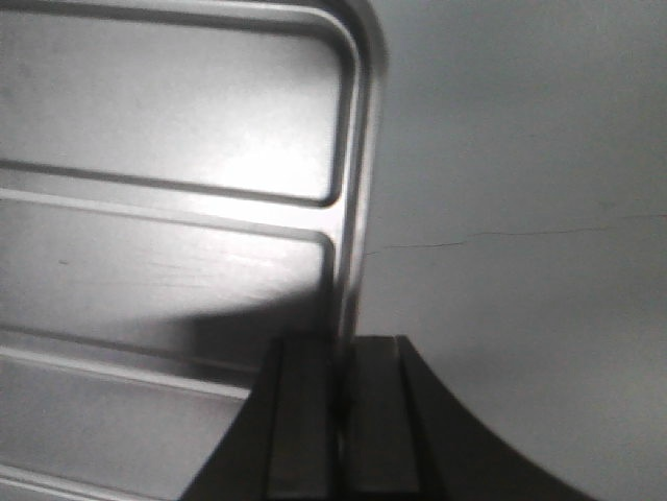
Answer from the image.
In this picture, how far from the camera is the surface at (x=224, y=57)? The surface at (x=224, y=57) is at a depth of 118mm.
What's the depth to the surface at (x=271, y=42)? Along the camera's viewing axis, the surface at (x=271, y=42) is 114mm out.
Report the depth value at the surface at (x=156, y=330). The distance from the camera to the surface at (x=156, y=330) comes out to 109mm.
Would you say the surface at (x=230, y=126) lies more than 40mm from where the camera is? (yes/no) Yes.
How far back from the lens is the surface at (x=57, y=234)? Looking through the camera, the surface at (x=57, y=234) is about 115mm away.
